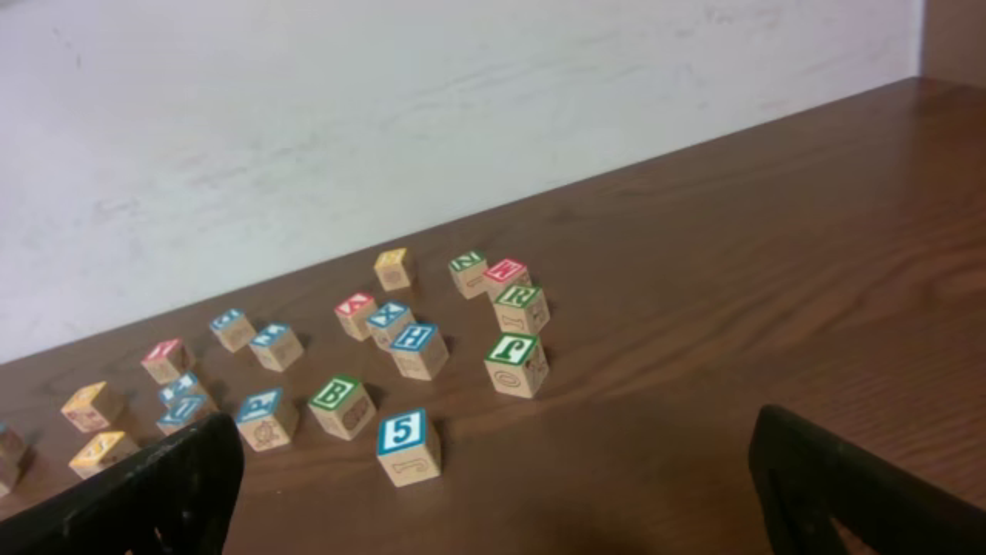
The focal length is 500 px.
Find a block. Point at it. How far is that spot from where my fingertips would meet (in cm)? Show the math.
Where the fingertips would meet: pixel (487, 459), depth ≈ 9.5 cm
Block: pixel (409, 447), depth ≈ 28.9 cm
Forward = object depth - fingertip depth = 28.9 - 9.5 = 19.4 cm
Right of the fingertips ≈ -4.6 cm
Down from the fingertips ≈ 6.5 cm
Straight-line distance = √(forward² + right² + down²) = √(19.4² + (-4.6)² + 6.5²) = 21.0 cm
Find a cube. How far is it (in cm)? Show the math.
Location: (515, 359)
Edges: (516, 333), (516, 395)
Apparent span = 395 - 333 = 62 px
Physical span ≈ 4.1 cm
Distance from the camera = focal length · physical span / apparent span = 500 · 4.1 / 62 = 33.1 cm
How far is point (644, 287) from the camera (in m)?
0.401
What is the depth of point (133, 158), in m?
0.551
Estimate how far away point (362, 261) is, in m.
0.600
